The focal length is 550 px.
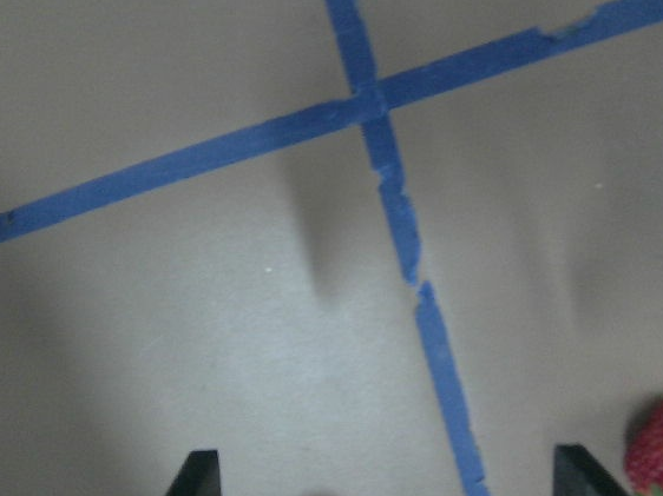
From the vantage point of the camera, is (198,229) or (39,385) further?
(39,385)

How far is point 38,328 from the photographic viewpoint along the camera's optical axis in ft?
0.700

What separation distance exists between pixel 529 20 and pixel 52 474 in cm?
25.1

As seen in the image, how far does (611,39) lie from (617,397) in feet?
0.396

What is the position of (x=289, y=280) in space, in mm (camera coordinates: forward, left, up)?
(195, 15, -12)

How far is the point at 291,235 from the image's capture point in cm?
19.1

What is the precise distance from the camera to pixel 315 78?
0.578ft

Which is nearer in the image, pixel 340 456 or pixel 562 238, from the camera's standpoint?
pixel 562 238

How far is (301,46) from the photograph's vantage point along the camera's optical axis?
0.571 ft

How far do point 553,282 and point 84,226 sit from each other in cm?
16.6

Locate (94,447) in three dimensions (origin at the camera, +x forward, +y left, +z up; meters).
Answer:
(0.225, 0.098, -0.082)

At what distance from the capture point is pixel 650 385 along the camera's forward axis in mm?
190

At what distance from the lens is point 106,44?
181 millimetres

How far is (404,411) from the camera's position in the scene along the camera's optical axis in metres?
0.204

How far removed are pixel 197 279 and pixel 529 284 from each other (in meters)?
0.117

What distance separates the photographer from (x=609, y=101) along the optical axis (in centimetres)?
16.7

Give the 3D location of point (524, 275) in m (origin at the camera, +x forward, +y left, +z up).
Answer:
(0.185, -0.065, -0.009)

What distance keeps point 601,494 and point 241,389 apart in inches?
5.19

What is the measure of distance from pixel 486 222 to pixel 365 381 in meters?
0.073

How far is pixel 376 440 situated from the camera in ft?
0.683
